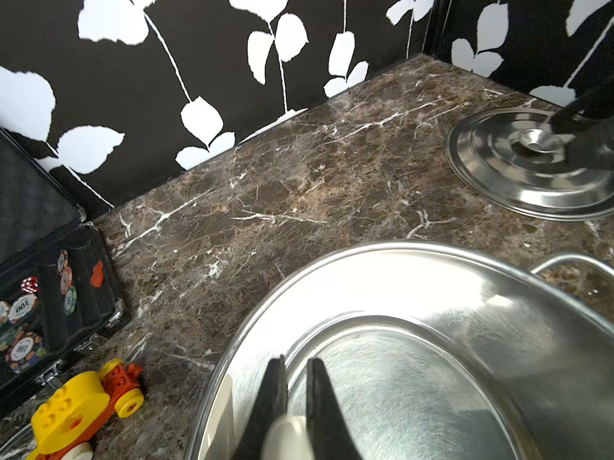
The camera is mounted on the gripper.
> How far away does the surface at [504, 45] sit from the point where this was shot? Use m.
0.613 m
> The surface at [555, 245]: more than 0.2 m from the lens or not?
yep
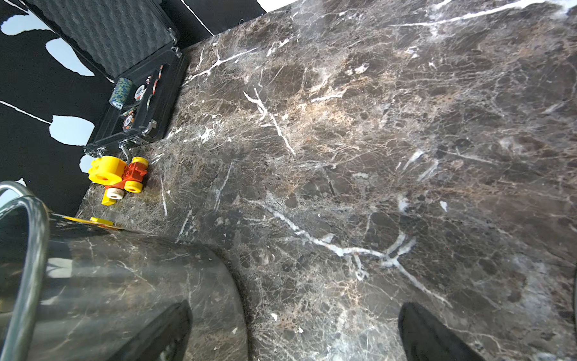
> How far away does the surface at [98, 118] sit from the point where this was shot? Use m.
0.609 m
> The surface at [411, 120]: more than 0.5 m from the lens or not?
nope
